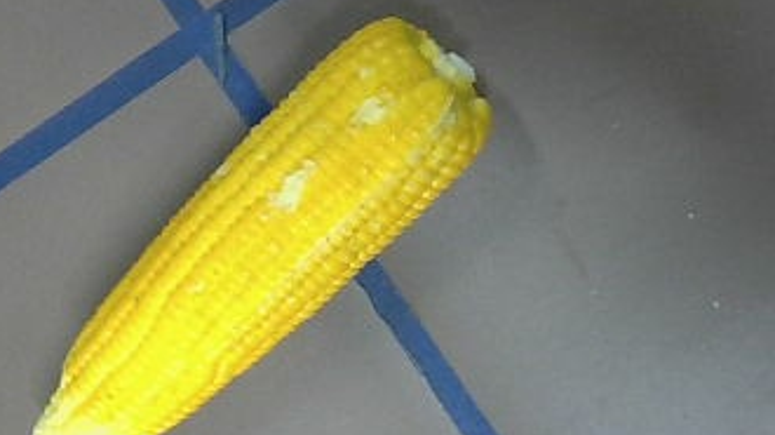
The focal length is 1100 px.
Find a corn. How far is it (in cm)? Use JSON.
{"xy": [386, 121], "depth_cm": 33.6}
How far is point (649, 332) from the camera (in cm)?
37.3
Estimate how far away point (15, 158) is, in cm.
37.2
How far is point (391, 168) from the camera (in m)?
0.337
